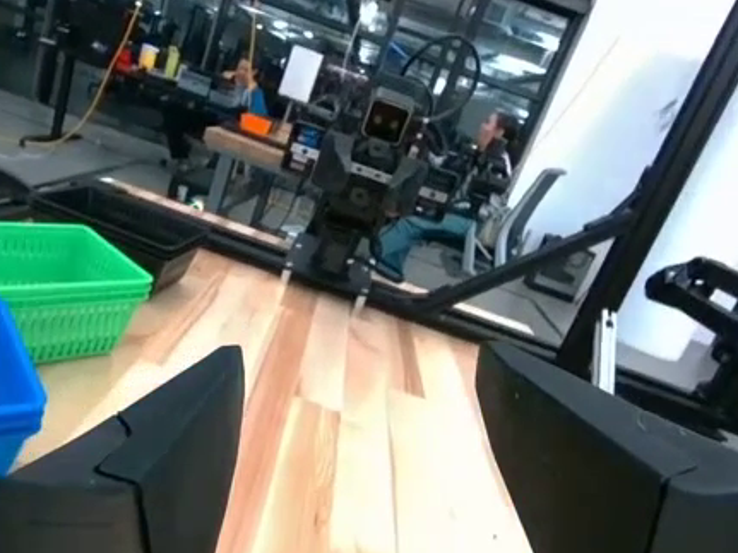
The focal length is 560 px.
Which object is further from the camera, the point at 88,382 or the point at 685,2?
the point at 685,2

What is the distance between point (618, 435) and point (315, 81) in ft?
10.38

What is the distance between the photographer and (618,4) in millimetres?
4815

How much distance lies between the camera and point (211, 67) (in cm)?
441.8

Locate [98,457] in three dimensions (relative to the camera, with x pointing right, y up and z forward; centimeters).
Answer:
(-3.1, -2.1, 6.0)

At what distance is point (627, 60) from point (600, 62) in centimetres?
20.6

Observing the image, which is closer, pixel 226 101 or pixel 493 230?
pixel 493 230

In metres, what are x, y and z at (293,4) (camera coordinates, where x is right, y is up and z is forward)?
(-0.624, 2.235, 4.478)

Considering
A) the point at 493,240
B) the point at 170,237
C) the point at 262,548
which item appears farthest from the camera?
the point at 493,240

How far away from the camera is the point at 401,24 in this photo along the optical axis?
4.83 metres

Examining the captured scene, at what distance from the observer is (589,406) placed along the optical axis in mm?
79

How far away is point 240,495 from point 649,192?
66.4 centimetres

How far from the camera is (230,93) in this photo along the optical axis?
4.35m

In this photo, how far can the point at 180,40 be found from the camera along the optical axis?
4326 millimetres

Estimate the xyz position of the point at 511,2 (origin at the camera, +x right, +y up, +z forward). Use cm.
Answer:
(123.7, 241.7, 501.1)

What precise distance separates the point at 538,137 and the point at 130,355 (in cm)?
513.0

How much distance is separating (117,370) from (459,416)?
33.5 cm

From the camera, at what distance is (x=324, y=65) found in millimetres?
3031

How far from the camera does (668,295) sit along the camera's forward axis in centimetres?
88.4

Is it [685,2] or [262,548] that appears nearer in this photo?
[262,548]

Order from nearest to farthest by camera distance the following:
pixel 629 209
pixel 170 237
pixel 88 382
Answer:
1. pixel 88 382
2. pixel 170 237
3. pixel 629 209

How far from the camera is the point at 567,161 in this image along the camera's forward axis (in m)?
5.08

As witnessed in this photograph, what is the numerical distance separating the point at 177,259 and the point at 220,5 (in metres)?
4.40
